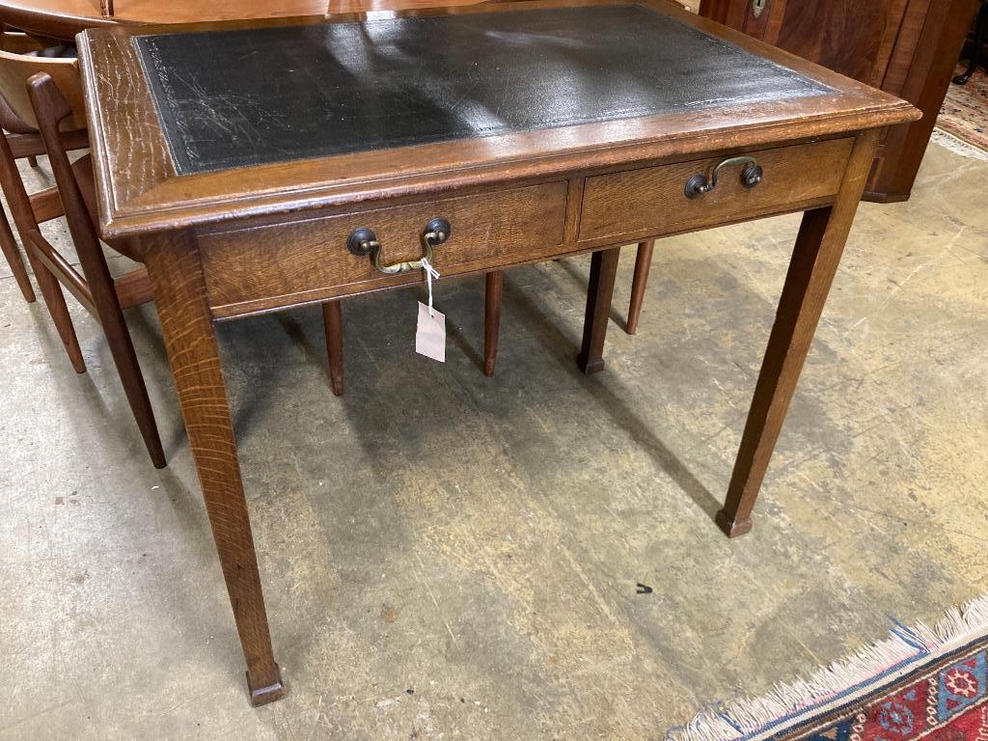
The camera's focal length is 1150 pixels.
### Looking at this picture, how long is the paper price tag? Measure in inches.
2.5 inches

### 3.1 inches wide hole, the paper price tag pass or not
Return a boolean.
true

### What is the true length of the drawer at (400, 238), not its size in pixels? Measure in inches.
13.8 inches

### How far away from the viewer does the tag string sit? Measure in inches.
45.1 inches

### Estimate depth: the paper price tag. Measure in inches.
47.8 inches

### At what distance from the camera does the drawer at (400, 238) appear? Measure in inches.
44.2 inches

